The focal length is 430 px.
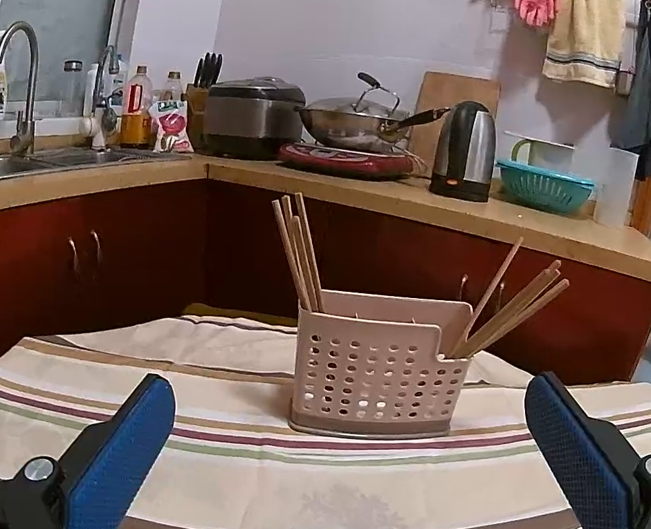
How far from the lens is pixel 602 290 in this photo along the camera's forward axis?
687 mm

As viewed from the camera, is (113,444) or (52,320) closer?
(113,444)

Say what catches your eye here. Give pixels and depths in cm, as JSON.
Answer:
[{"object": "perforated holder", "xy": [378, 373], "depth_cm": 41.0}]

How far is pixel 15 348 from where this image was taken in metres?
0.469

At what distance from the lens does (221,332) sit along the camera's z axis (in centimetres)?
64.8

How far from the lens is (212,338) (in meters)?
0.625

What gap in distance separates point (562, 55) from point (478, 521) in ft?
4.004

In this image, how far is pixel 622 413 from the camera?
0.488 m

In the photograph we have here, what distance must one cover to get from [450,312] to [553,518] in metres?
0.253

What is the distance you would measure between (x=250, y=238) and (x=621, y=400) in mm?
877

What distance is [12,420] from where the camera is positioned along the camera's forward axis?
0.351 metres

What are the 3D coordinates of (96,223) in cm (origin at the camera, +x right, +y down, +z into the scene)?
(-47.1, -8.3, 78.4)

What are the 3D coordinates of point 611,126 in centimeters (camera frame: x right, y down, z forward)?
(86.6, -42.4, 104.0)

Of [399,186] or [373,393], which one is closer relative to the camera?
[373,393]

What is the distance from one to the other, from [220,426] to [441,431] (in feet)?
0.808

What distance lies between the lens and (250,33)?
1.550 meters

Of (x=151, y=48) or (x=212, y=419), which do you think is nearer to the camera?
(x=212, y=419)

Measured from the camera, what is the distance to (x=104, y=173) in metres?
0.772
